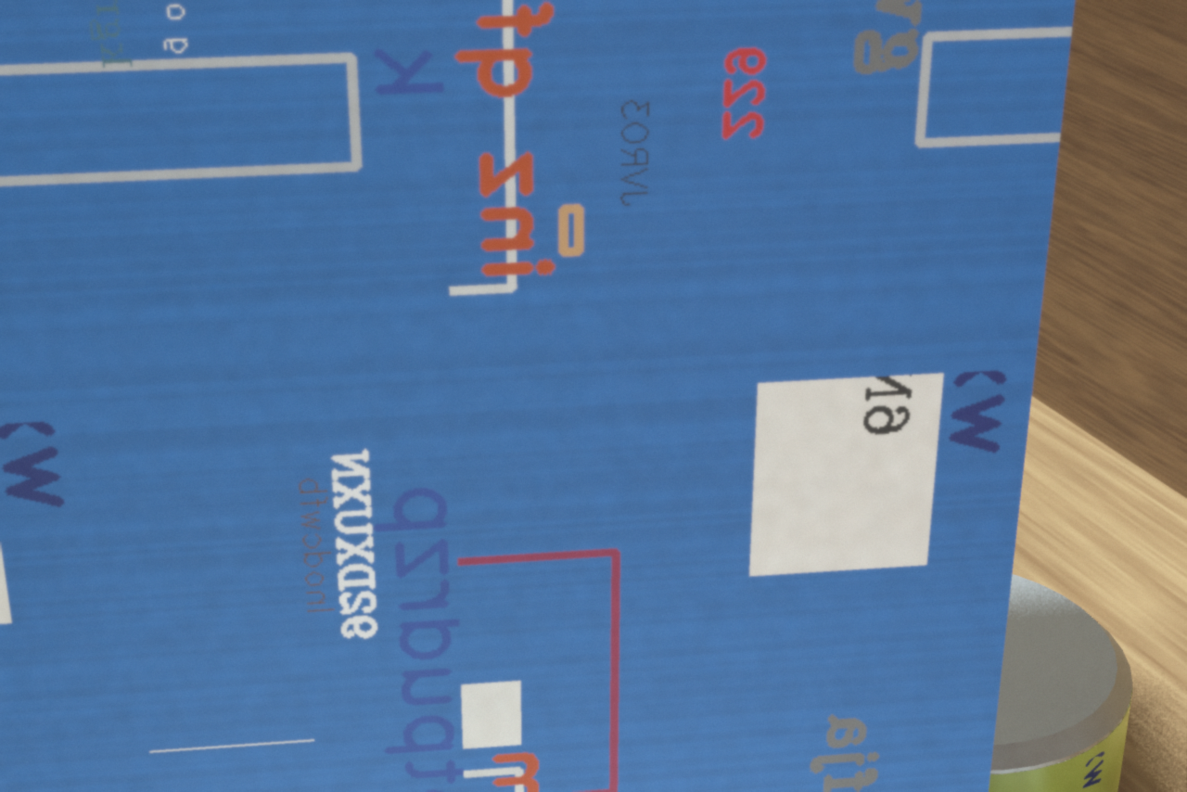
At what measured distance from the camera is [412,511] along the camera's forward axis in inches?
14.56

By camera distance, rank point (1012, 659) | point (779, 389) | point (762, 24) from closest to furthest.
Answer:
point (762, 24) < point (779, 389) < point (1012, 659)

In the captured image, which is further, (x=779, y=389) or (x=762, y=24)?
(x=779, y=389)

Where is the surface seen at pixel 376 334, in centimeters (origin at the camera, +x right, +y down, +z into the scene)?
(-3.5, -1.0, 35.4)

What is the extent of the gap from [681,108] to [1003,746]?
0.203 meters

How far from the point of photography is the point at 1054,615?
530 millimetres

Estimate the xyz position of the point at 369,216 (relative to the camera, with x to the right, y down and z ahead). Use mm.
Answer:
(-35, -28, 344)

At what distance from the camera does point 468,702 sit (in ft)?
1.278

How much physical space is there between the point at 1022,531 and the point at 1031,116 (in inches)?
11.83

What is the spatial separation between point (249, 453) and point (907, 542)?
0.382ft

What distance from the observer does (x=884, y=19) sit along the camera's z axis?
0.340 m

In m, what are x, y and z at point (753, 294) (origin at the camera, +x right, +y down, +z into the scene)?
(0.026, -0.017, 0.359)

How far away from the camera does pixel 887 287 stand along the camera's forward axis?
36.1 centimetres

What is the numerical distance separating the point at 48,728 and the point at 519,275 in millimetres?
118

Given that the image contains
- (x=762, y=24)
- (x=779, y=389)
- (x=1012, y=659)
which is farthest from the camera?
(x=1012, y=659)

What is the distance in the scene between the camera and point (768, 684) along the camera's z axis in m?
0.396

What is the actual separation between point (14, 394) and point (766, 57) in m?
0.132

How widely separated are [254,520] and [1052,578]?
1.013 feet

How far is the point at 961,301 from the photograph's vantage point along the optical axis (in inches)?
14.34

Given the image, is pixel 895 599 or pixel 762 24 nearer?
pixel 762 24

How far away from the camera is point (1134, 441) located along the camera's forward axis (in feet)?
6.796

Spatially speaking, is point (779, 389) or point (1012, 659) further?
point (1012, 659)

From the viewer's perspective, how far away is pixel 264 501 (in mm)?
365
